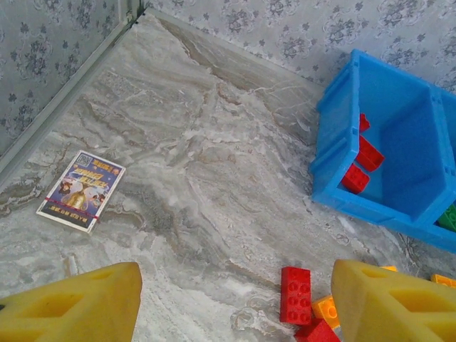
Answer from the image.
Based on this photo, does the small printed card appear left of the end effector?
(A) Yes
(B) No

(A)

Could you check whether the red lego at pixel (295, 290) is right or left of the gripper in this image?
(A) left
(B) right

(B)

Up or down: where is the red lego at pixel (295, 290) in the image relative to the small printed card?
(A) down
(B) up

(A)

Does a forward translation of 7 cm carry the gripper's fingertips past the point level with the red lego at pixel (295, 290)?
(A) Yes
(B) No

(B)

